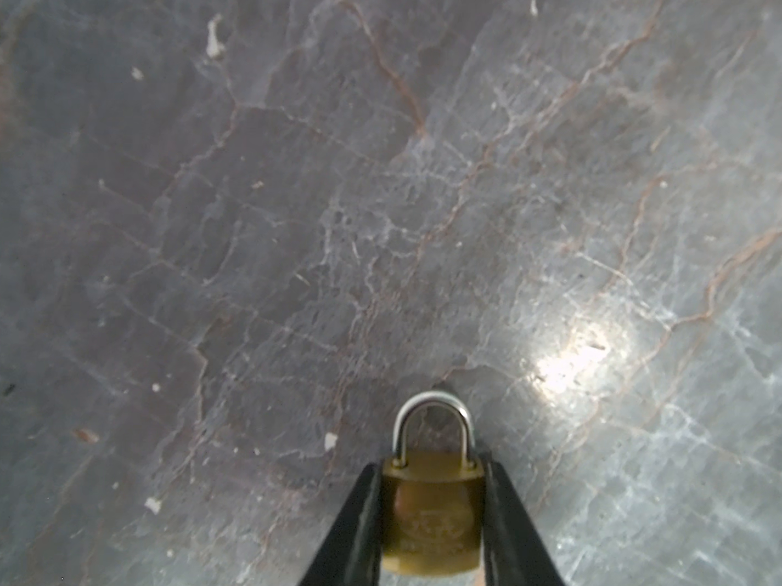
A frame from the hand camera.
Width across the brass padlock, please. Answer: I'd put it at 2.4 centimetres.
